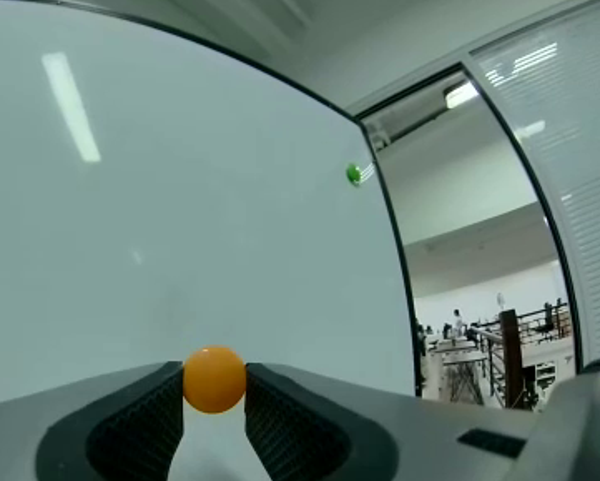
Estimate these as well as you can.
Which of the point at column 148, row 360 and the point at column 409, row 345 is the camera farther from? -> The point at column 409, row 345
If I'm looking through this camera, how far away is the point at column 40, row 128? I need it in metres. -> Approx. 0.115 m
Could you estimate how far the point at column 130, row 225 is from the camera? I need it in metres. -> Approx. 0.151 m
